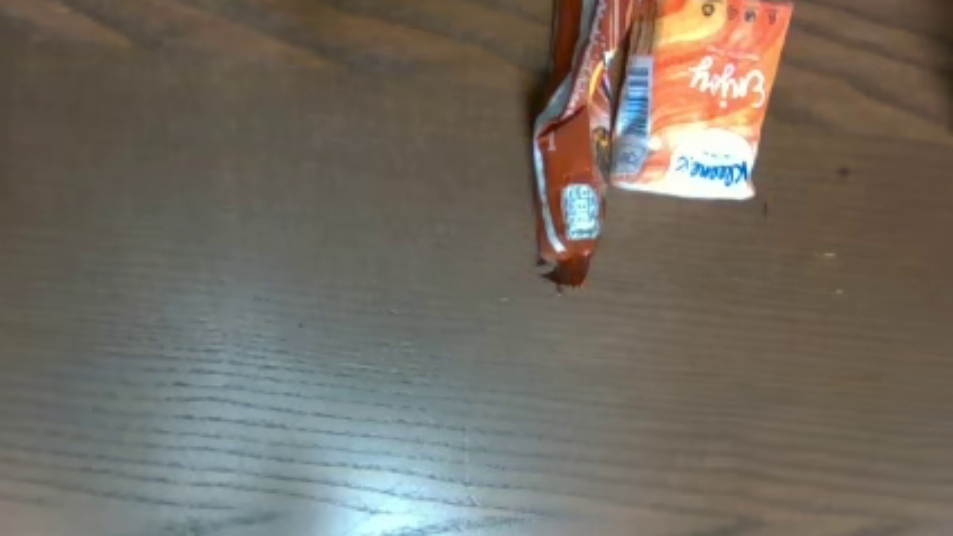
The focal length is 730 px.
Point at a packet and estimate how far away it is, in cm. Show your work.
Position in the image: (707, 41)
Edges: (625, 80), (766, 107)
Apparent span = sqrt((766 - 625)^2 + (107 - 80)^2) = 144 px
Real span: about 5.3 cm
Depth = focal length * real span / apparent span = 730 * 5.3 / 144 = 26.9 cm
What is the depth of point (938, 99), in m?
0.31
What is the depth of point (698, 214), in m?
0.30
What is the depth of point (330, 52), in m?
0.27
